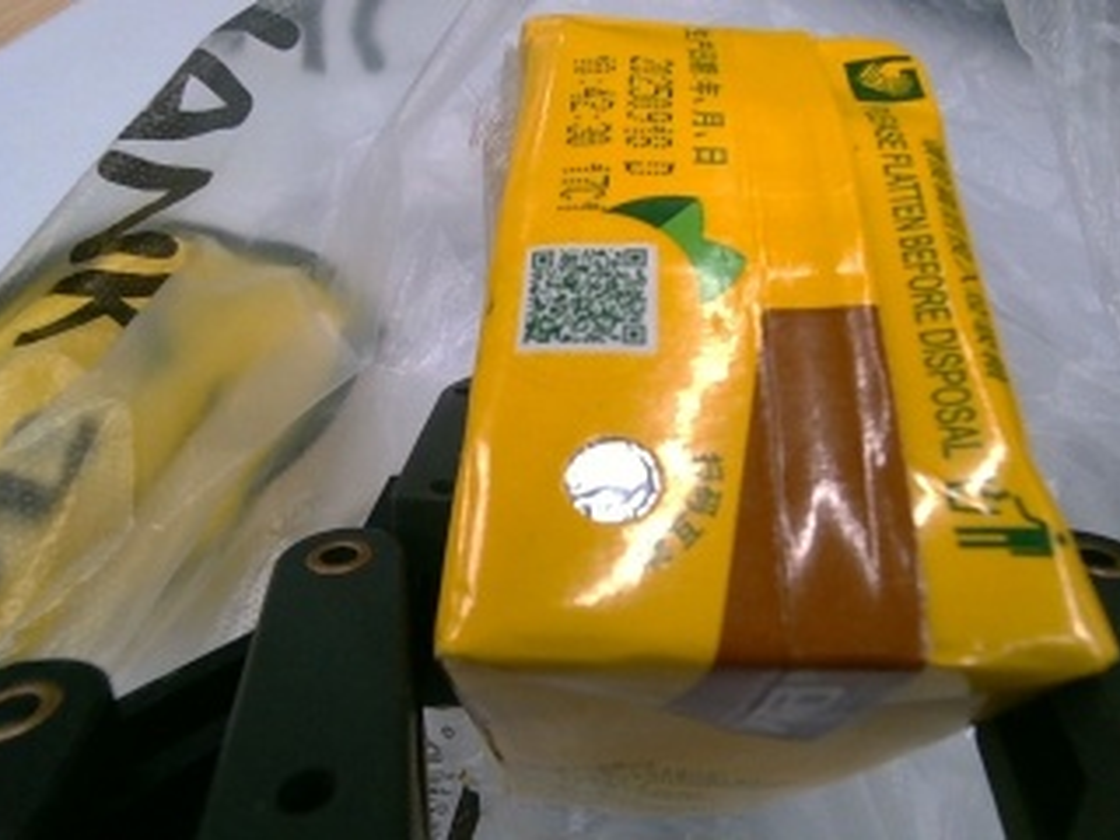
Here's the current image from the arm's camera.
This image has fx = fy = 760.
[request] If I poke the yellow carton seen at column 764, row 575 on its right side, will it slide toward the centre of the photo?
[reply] Yes.
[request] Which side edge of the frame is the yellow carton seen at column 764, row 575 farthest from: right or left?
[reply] Left.
